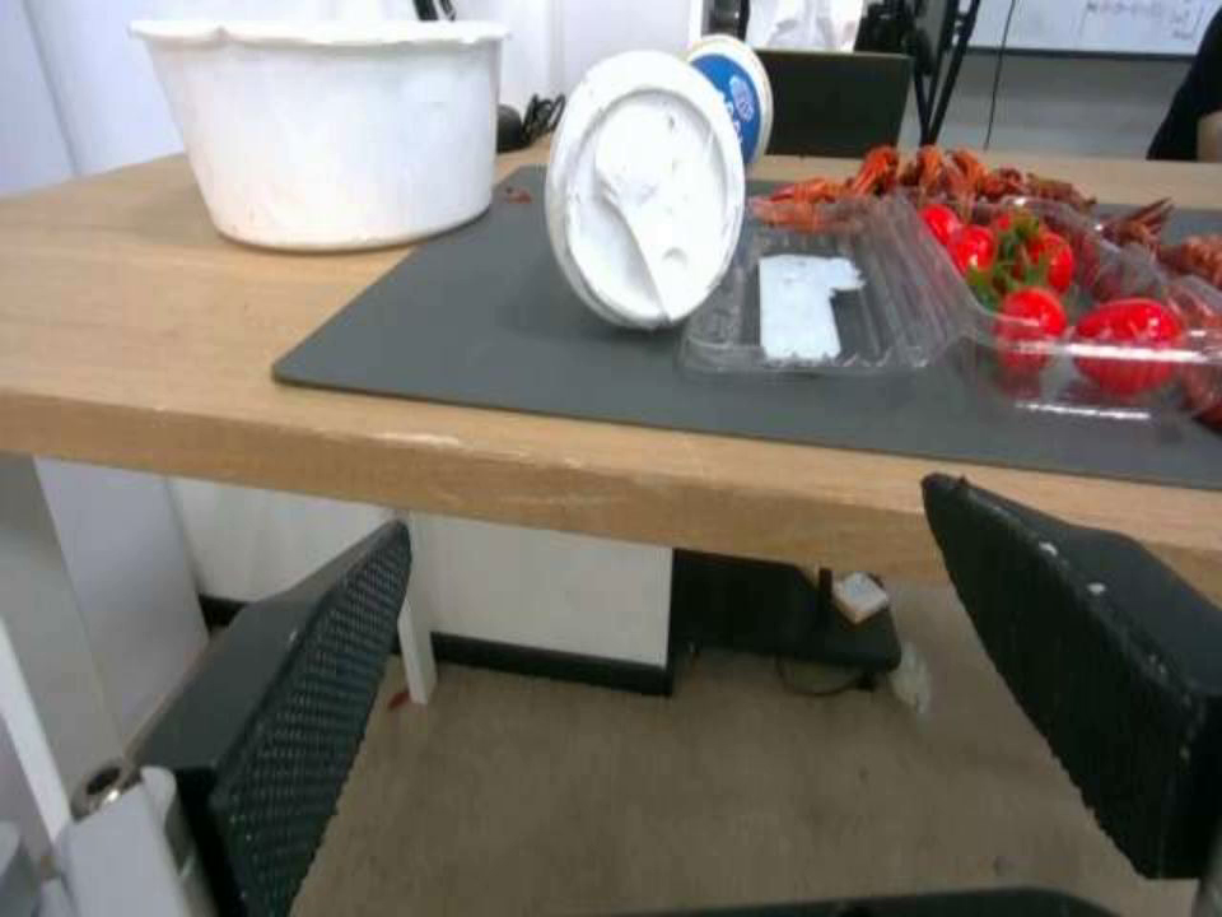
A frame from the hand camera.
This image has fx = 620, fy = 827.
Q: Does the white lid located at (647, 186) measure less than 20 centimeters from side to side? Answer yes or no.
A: Yes
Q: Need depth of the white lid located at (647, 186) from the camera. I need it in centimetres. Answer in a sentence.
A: The z-distance from the camera to the white lid located at (647, 186) is 26 centimeters.
